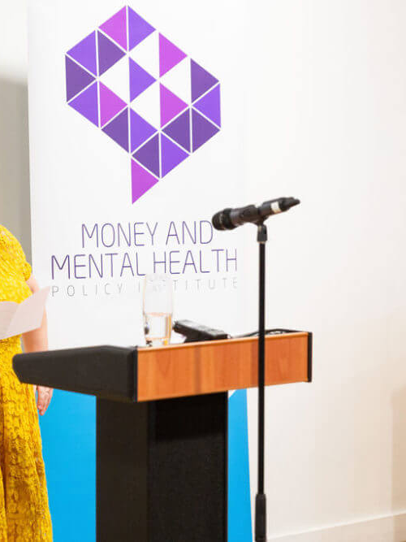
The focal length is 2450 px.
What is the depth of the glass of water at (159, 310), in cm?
498.9
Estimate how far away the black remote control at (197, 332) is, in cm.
497.1
